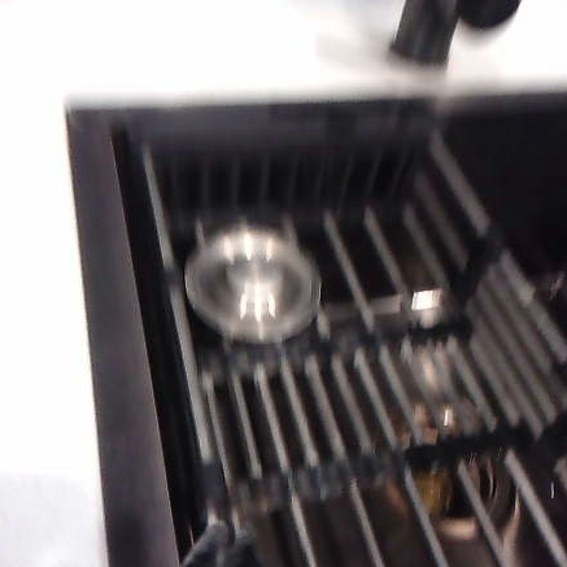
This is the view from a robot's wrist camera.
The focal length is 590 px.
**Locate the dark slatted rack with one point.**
383,389

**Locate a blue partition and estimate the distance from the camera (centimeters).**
not visible

